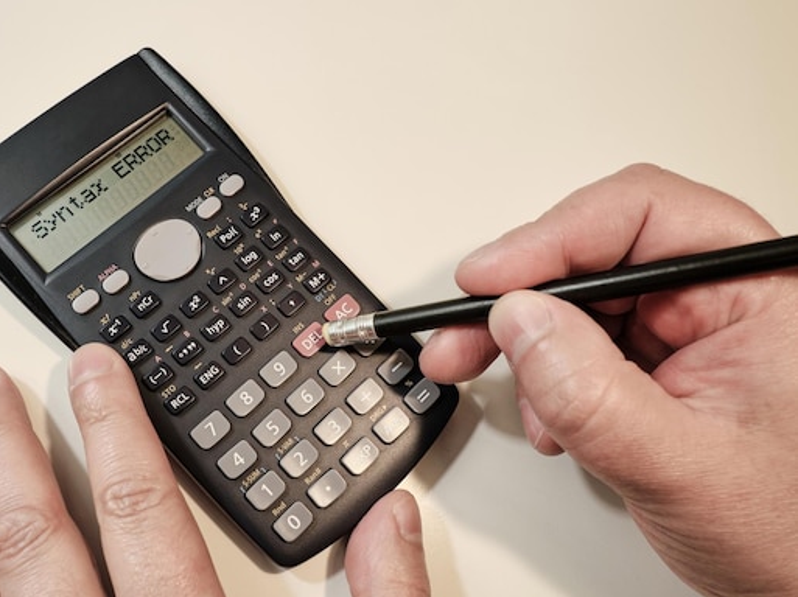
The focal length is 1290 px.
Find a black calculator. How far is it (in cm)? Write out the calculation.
Location: (203, 302)
Edge pixels: (35, 120), (380, 493)
Span in pixels = sqrt((380 - 35)^2 + (493 - 120)^2) = 508 px
True span: about 15.2 cm
Depth = focal length * true span / span in pixels = 1290 * 15.2 / 508 = 38.6 cm
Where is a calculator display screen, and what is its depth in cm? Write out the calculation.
Location: (105, 192)
Edge pixels: (25, 249), (187, 132)
Span in pixels = sqrt((187 - 25)^2 + (249 - 132)^2) = 200 px
True span: about 6.1 cm
Depth = focal length * true span / span in pixels = 1290 * 6.1 / 200 = 39.3 cm
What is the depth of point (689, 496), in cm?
33.9
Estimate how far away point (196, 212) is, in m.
0.396
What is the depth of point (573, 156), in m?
0.424
